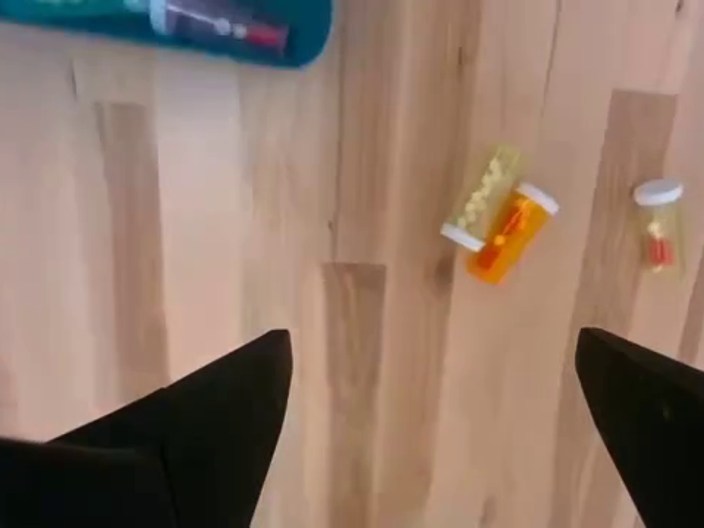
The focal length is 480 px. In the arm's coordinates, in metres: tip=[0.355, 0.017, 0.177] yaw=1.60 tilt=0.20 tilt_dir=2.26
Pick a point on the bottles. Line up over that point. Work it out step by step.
Bottles: pixel (500, 232)
Going straight down, the gripper lands at: (365, 233)
Offset right in the image ~ 0.080 m
Offset up in the image ~ 0.001 m
Image right, in the arm's axes = (cos(yaw), sin(yaw)) = (cos(1.60), sin(1.60)) = (-0.029, 1.000)
Image up, in the arm's axes = (-sin(yaw), cos(yaw)) = (-1.000, -0.029)
Move = offset right * image right + offset up * image up = 0.080 * (-0.029, 1.000) + 0.001 * (-1.000, -0.029) = (-0.003, 0.080) m
Goal = tip + move = (0.355, 0.017) + (-0.003, 0.080) = (0.352, 0.097) m
Length of the move = sqrt((-0.003)**2 + 0.080**2) = 0.080 m
Already lined up (within 0.02 m)? 0.080 >= 0.02, so no
